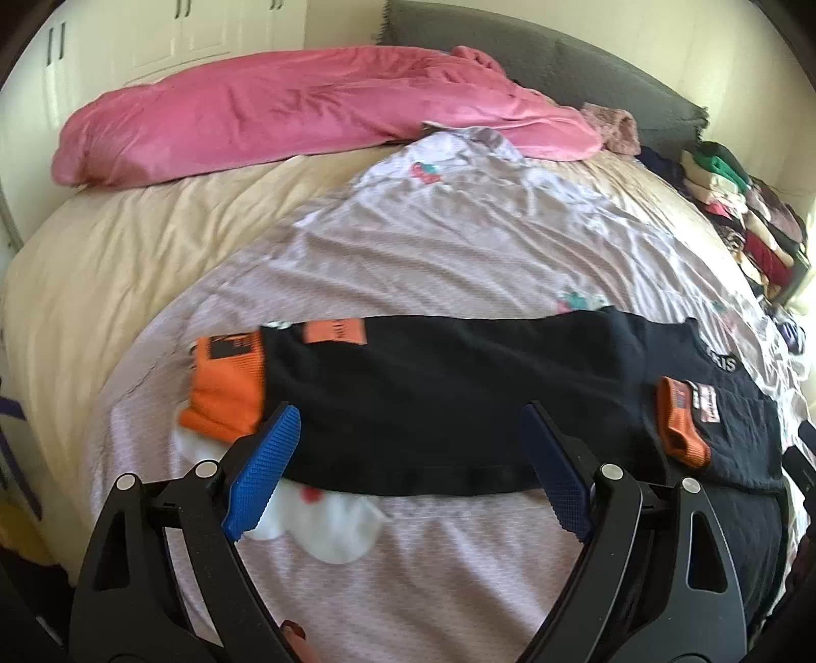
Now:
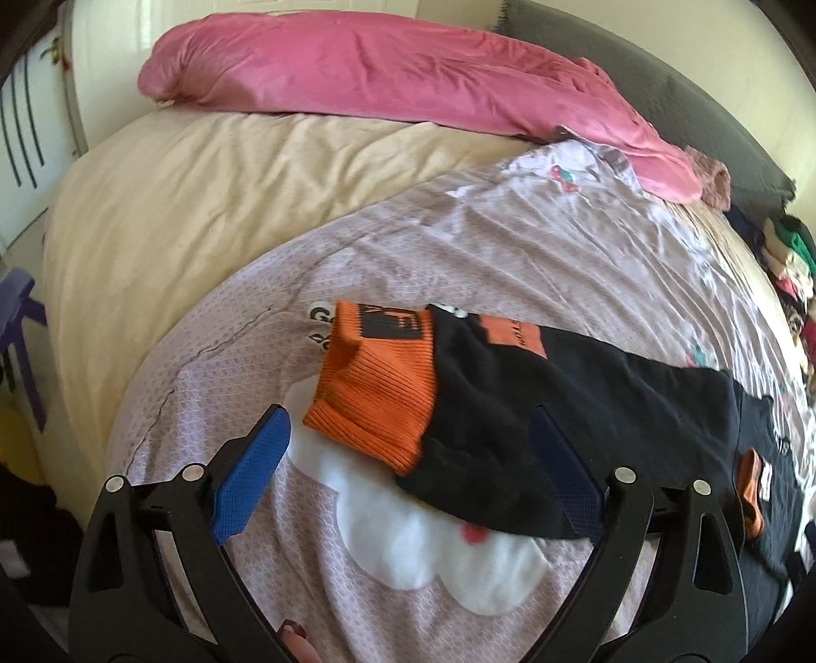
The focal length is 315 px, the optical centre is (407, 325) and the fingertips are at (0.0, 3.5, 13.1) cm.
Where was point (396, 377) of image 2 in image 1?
[233, 383]
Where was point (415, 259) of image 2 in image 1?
[262, 290]
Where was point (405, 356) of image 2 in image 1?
[240, 367]
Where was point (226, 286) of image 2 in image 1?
[135, 345]
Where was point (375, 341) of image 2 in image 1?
[219, 360]
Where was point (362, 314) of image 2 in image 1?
[211, 343]
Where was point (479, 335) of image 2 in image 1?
[299, 339]
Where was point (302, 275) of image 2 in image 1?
[182, 325]
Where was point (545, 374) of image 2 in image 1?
[363, 357]
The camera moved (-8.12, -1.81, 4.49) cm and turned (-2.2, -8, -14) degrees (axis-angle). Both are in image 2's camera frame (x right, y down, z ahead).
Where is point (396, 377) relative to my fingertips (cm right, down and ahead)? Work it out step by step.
Match in image 1: (233, 383)
Lens distortion: too large to triangulate
Estimated depth ≈ 13.3 cm
Right of the camera = (x − centre x) × depth ÷ focal length = (396 − 407) × 13.3 ÷ 315 = -0.5 cm
Down from the camera = (y − centre y) × depth ÷ focal length = (377 − 325) × 13.3 ÷ 315 = 2.2 cm
From the fingertips = (right, down, depth) − fingertips = (-0.5, 2.2, 13.3) − (0.0, 3.5, 13.1) = (-0.5, -1.3, 0.2) cm
Between the fingers? maybe
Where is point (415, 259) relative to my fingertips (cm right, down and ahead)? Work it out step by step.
Match in image 1: (262, 290)
Lens distortion: too large to triangulate
Estimated depth ≈ 21.2 cm
Right of the camera = (x − centre x) × depth ÷ focal length = (415 − 407) × 21.2 ÷ 315 = 0.5 cm
Down from the camera = (y − centre y) × depth ÷ focal length = (259 − 325) × 21.2 ÷ 315 = -4.4 cm
From the fingertips = (right, down, depth) − fingertips = (0.5, -4.4, 21.2) − (0.0, 3.5, 13.1) = (0.5, -7.9, 8.1) cm
Between the fingers? no
